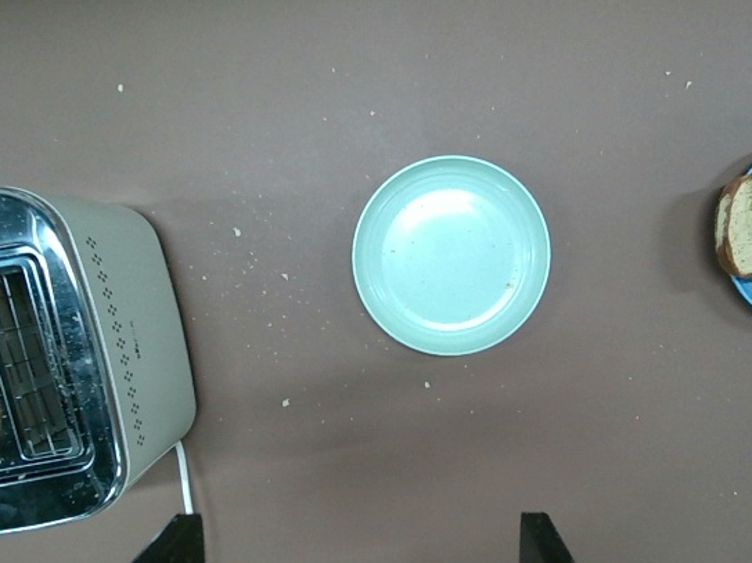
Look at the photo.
jaw alignment to the blue plate near (450, 240)	6.4 centimeters to the right; 11.1 centimeters up
in-plane offset from the gripper axis to the toaster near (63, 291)	22.4 centimeters to the left; 6.5 centimeters up
fingers to the blue plate near (450, 240) forward along the gripper's axis	40.2 centimeters
gripper advance needed to reach the toaster	21.4 centimeters
